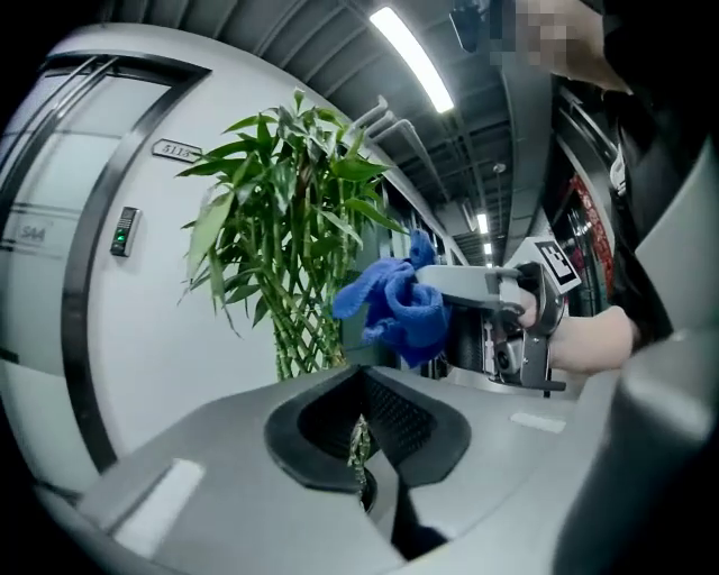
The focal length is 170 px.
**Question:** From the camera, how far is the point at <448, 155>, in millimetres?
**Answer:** Approximately 1952 mm

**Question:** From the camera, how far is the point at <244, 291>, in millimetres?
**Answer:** Approximately 445 mm

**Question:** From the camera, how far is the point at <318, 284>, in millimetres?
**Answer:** Approximately 393 mm

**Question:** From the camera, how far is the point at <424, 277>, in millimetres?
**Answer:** Approximately 144 mm

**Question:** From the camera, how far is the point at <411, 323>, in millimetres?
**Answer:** Approximately 123 mm

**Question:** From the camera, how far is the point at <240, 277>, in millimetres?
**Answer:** Approximately 286 mm

